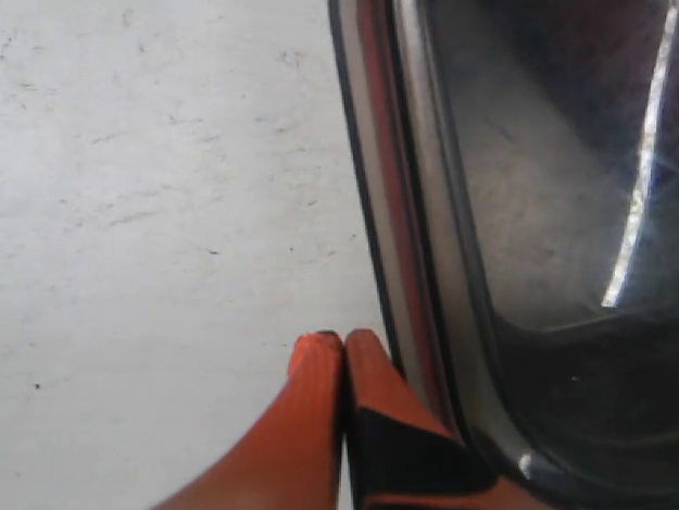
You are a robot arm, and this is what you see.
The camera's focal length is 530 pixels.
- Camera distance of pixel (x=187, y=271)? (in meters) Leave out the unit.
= 0.164
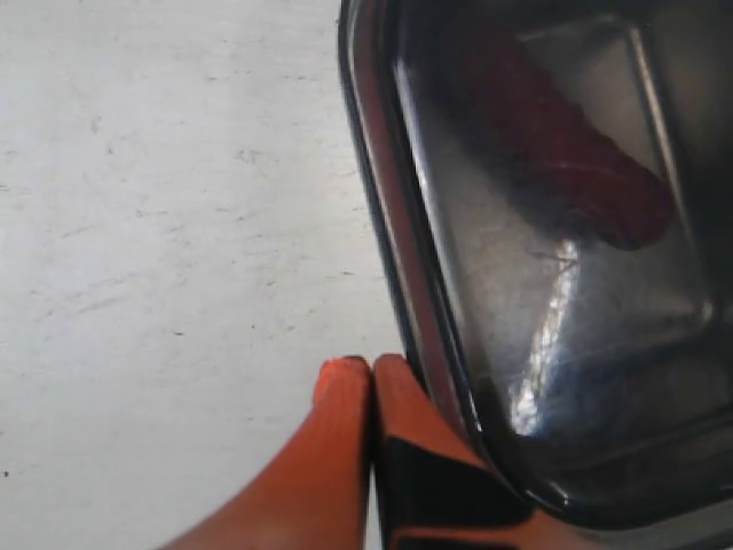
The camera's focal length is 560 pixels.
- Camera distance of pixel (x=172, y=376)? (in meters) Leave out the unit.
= 0.185
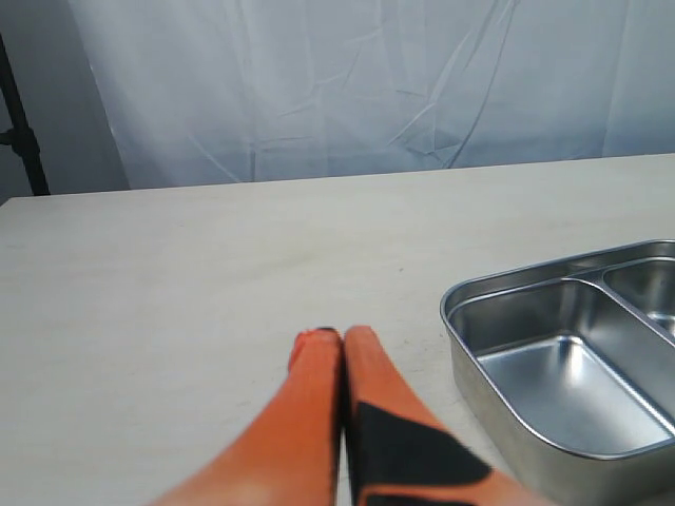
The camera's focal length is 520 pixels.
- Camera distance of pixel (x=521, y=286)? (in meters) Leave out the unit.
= 0.374
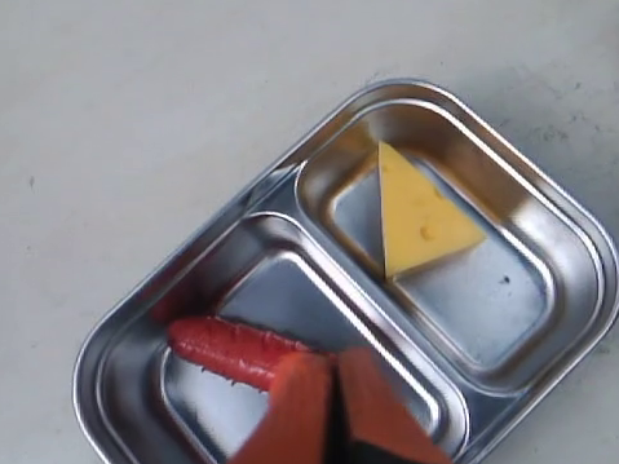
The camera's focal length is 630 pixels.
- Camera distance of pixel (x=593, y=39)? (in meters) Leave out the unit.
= 0.338
